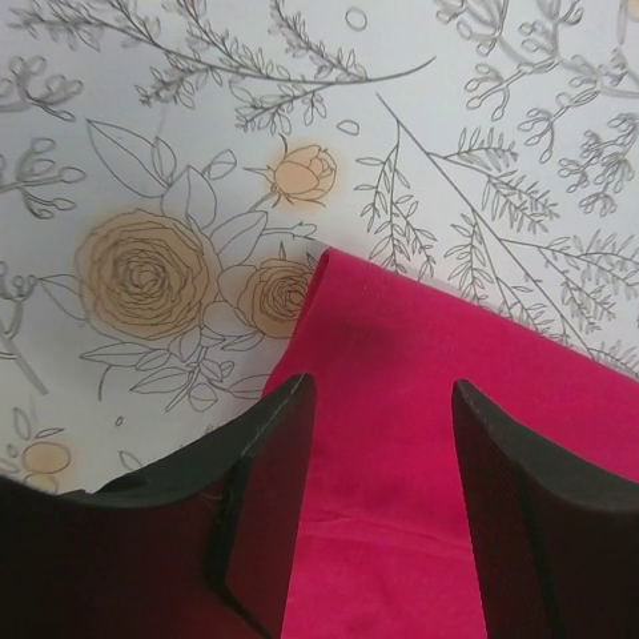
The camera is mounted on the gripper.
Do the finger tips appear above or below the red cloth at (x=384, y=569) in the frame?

above

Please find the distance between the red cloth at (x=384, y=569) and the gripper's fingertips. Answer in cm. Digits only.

9.4

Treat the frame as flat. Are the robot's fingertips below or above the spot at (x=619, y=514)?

above

